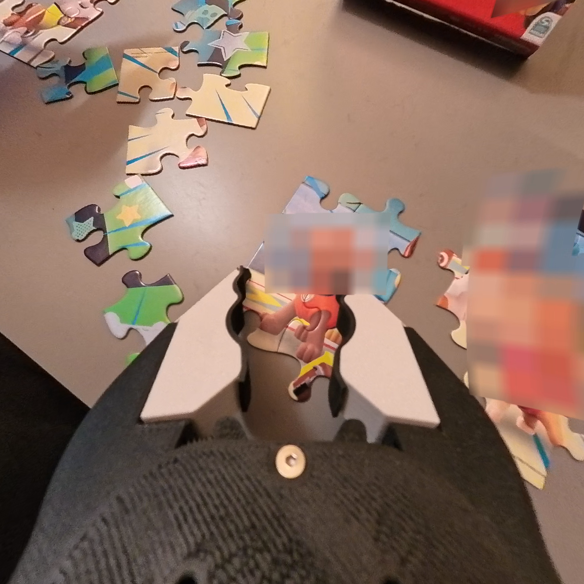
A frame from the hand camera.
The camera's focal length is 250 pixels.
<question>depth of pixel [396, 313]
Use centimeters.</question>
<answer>approximately 15.1 centimeters</answer>
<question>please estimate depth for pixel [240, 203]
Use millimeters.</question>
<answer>approximately 171 millimeters</answer>
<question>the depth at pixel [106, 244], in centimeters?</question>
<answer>approximately 16.3 centimeters</answer>
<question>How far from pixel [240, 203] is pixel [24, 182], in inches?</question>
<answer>approximately 6.2 inches</answer>
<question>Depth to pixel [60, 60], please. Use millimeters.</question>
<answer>approximately 207 millimeters</answer>
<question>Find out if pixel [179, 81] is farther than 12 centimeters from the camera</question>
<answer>yes</answer>
